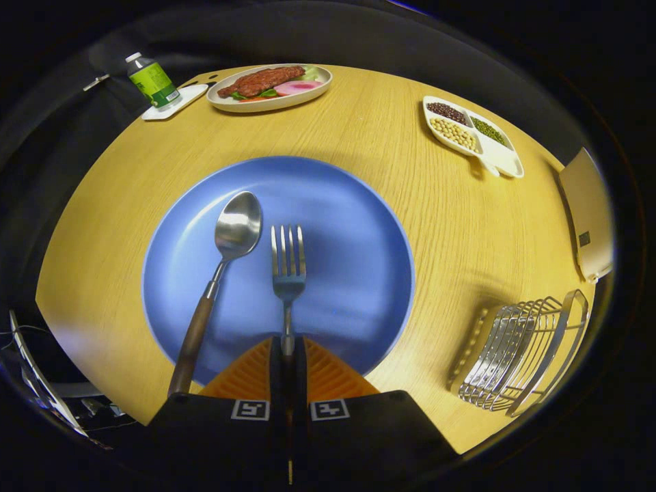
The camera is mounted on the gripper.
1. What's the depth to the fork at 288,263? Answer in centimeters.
15.7 cm
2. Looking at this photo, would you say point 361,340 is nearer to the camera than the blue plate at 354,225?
yes
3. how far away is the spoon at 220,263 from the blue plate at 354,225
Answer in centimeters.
10.7 cm
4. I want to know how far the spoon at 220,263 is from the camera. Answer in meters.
0.153 m
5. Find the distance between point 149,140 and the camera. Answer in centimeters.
23.8 cm
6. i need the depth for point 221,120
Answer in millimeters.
242 mm
